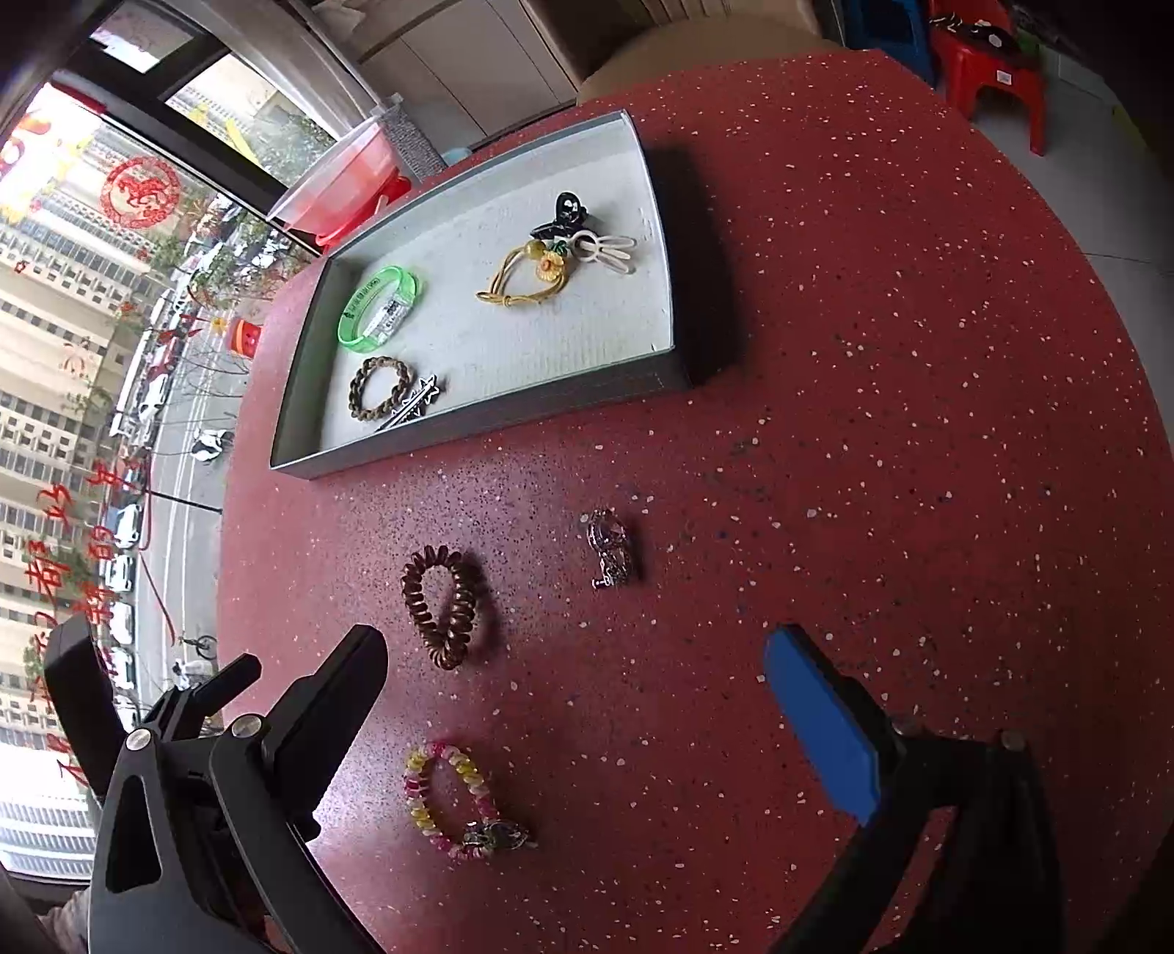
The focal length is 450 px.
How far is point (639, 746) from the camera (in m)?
0.169
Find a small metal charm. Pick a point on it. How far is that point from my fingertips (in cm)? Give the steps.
Where the fingertips would meet: pixel (578, 625), depth ~ 12.9 cm
Small metal charm: pixel (609, 538), depth ~ 18.4 cm
Ahead = object depth - fingertip depth = 18.4 - 12.9 = 5.5 cm
Right of the fingertips ~ 1.3 cm
Down from the fingertips ~ -2.1 cm
Total distance = sqrt(ahead**2 + right**2 + down**2) = sqrt(5.5**2 + 1.3**2 + (-2.1)**2) = 6.0 cm
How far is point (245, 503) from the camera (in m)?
0.355
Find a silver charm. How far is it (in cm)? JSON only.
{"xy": [425, 392], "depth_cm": 25.4}
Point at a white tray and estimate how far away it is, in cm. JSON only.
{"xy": [596, 343], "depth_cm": 21.9}
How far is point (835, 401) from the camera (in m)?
0.165
